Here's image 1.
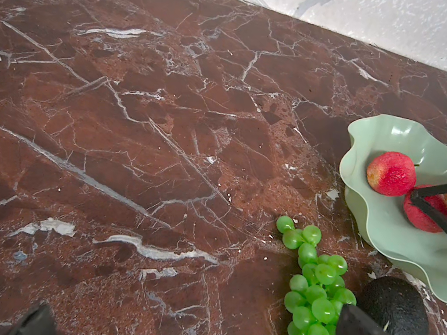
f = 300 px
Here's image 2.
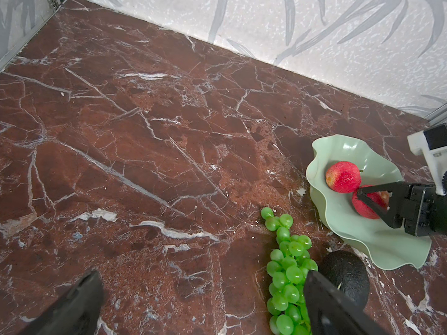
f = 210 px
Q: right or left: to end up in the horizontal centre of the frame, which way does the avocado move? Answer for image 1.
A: left
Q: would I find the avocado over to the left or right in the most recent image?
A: right
